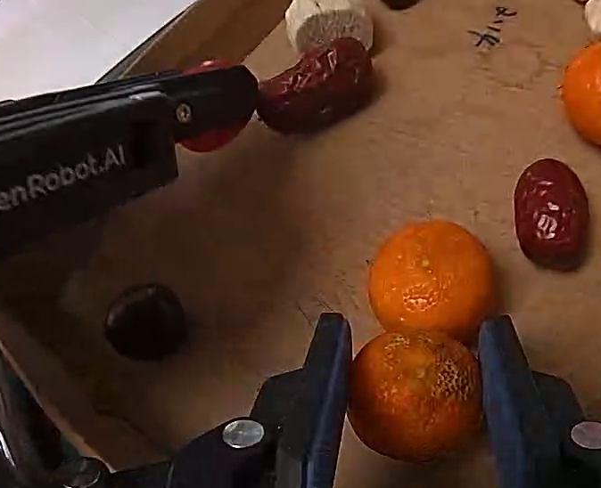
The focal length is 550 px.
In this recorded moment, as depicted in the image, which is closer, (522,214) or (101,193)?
(101,193)

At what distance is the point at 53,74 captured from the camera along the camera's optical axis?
1.98 m

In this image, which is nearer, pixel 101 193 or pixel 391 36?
pixel 101 193

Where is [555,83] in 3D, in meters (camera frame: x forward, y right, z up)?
(0.174, 0.090, 0.057)

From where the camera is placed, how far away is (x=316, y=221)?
0.18 metres

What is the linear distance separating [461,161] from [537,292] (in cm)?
5.2

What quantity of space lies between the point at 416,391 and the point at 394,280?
0.108 feet

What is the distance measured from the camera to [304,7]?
0.20 metres

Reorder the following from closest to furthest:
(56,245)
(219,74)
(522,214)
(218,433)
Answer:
(218,433), (522,214), (219,74), (56,245)

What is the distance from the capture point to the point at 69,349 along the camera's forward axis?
0.621 ft

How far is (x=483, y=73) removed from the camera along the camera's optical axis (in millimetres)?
188

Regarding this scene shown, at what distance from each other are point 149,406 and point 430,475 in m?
0.09

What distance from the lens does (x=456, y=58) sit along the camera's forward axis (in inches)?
7.75

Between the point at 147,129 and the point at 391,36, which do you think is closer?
the point at 147,129

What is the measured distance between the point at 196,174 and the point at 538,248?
13.3 centimetres

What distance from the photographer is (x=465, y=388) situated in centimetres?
10.9

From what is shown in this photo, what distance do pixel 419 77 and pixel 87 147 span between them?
0.473 ft

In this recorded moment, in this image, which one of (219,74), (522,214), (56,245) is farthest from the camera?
(56,245)

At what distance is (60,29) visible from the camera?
86.74 inches

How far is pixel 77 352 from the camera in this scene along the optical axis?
0.19 meters

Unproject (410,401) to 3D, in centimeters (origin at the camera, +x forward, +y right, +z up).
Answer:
(10.8, 2.2, -3.3)

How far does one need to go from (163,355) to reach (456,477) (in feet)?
0.32

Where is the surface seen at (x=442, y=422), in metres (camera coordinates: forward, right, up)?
(0.107, 0.028, -0.038)
